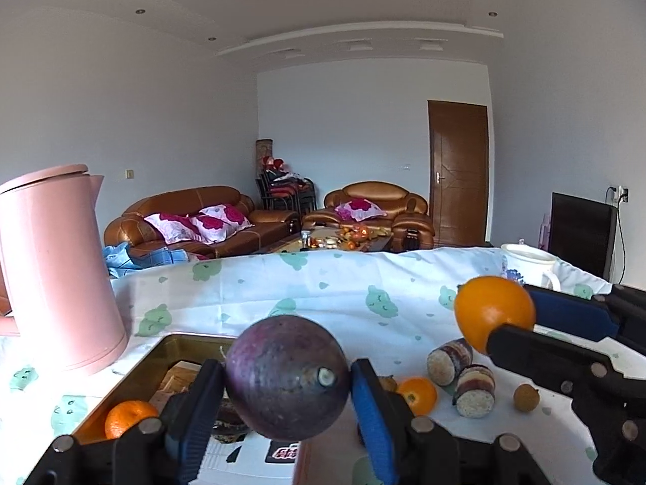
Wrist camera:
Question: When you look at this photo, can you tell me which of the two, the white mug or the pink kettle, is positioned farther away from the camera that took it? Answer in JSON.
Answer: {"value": "white mug"}

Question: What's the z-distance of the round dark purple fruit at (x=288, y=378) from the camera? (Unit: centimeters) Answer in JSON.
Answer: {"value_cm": 10}

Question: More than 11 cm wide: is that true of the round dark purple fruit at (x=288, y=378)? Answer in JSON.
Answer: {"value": false}

